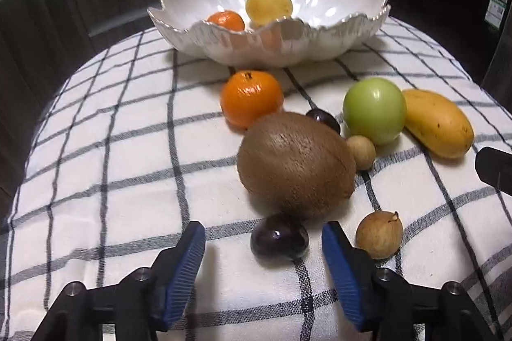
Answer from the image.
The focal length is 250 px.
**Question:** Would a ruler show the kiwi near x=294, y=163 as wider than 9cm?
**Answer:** no

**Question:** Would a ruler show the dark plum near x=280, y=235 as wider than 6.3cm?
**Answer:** no

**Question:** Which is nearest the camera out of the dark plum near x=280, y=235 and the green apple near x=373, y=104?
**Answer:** The dark plum, it seems.

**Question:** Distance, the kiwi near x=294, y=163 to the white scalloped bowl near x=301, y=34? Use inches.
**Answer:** Straight line: 4.6in.

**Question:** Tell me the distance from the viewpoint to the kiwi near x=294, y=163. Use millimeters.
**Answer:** Looks like 115mm.

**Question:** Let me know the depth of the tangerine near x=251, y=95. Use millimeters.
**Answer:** Roughly 171mm.

